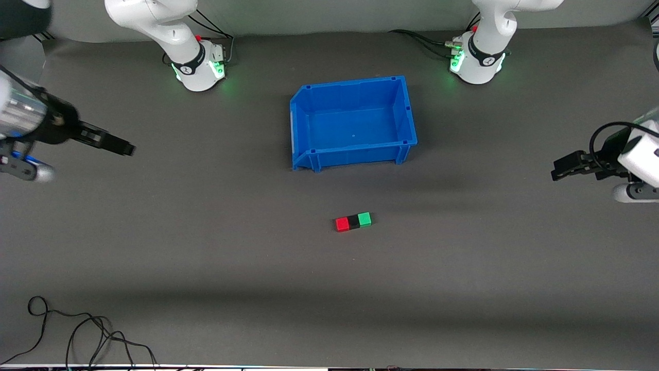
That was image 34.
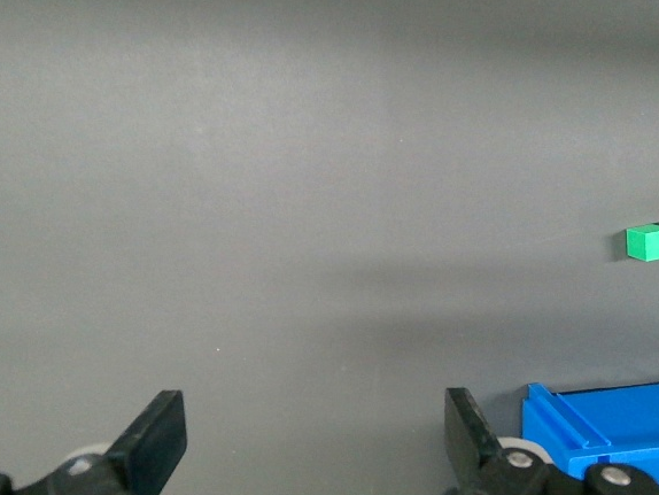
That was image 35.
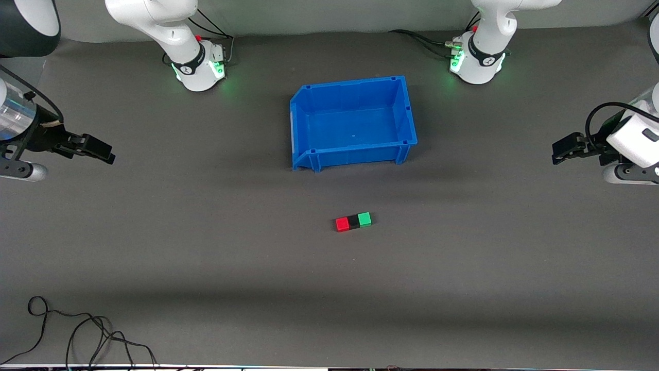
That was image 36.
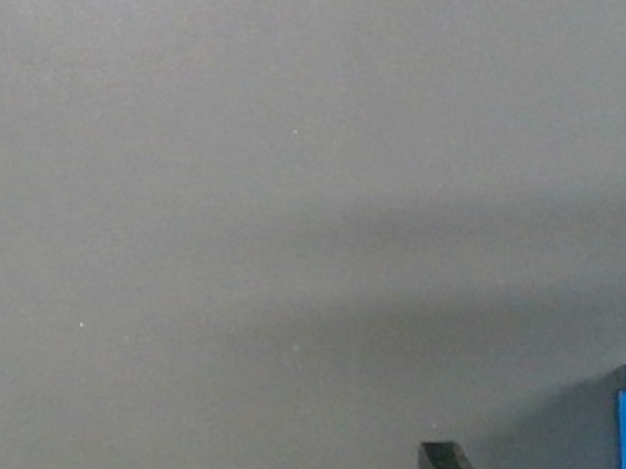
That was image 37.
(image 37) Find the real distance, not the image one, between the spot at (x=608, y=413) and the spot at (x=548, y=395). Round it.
It comes to 5 centimetres.
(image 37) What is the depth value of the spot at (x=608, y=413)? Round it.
It's about 61 centimetres away.
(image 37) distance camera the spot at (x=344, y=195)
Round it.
Roughly 56 centimetres.
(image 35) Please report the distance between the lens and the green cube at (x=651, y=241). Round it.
About 51 centimetres.
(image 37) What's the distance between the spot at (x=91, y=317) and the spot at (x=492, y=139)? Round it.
About 32 centimetres, straight-line.
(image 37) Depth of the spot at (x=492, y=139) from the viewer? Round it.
Looks like 56 centimetres.
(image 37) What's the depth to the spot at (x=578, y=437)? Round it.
Roughly 62 centimetres from the viewpoint.
